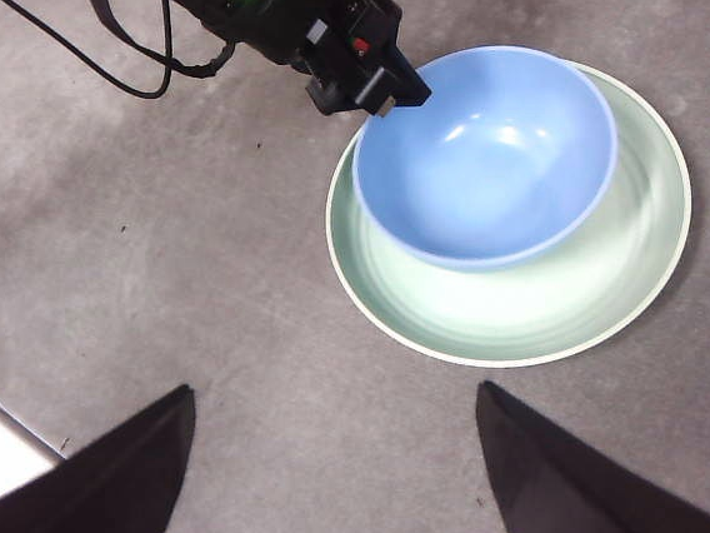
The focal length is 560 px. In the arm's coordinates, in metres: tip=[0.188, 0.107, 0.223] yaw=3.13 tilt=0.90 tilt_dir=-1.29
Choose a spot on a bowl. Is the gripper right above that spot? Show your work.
Bowl: pixel (489, 155)
Going straight down, the gripper lands at: (464, 494)
Offset right in the image ≈ 0.036 m
Offset up in the image ≈ 0.201 m
Image right, in the arm's axes = (cos(yaw), sin(yaw)) = (cos(3.13), sin(3.13)) = (-1.000, 0.012)
Image up, in the arm's axes = (-sin(yaw), cos(yaw)) = (-0.012, -1.000)
Move = offset right × image right + offset up × image up = 0.036 × (-1.000, 0.012) + 0.201 × (-0.012, -1.000) = (-0.038, -0.201) m
Goal = tip + move = (0.188, 0.107) + (-0.038, -0.201) = (0.150, -0.094) m
Length of the move = √((-0.038)² + (-0.201)²) = 0.205 m
Lined up (within 0.02 m)? 0.205 ≥ 0.02, so no
